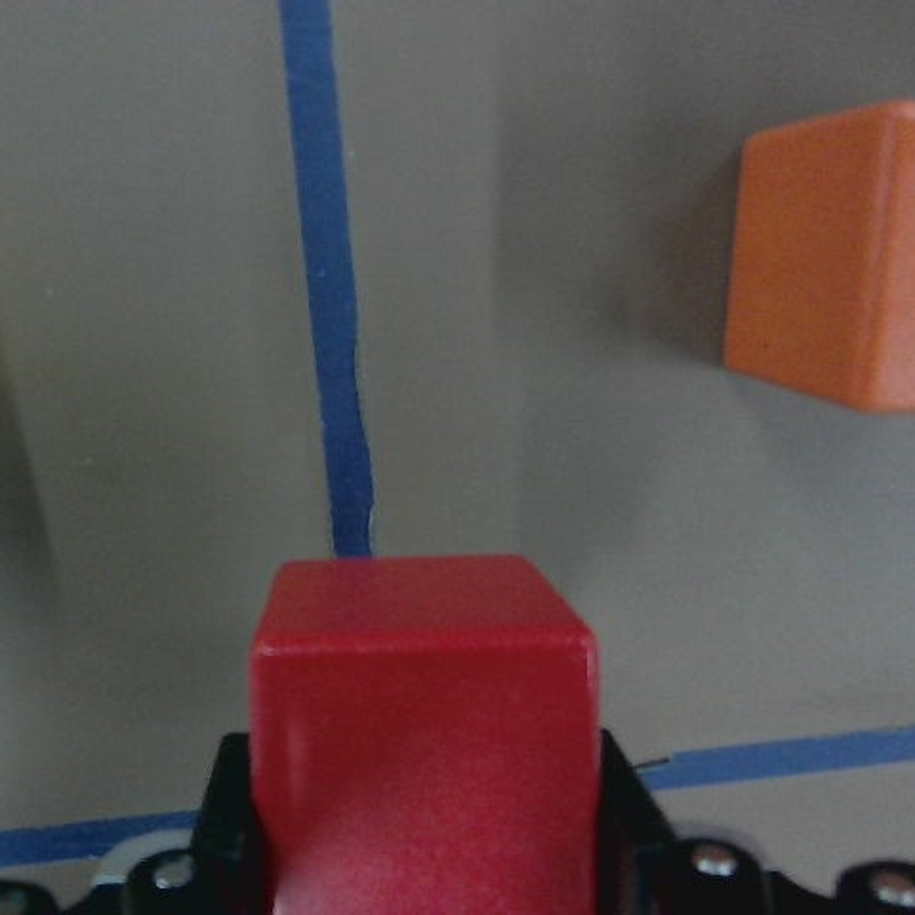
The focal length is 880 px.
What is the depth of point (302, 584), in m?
0.151
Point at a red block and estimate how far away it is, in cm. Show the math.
Position in the image: (426, 687)
Endpoints: (252, 735), (597, 735)
Apparent span = 597 - 252 = 345 px
Real span ~ 4.9 cm
Depth = focal length * real span / apparent span = 880 * 4.9 / 345 = 12.5 cm
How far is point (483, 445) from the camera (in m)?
0.193
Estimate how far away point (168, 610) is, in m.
0.199
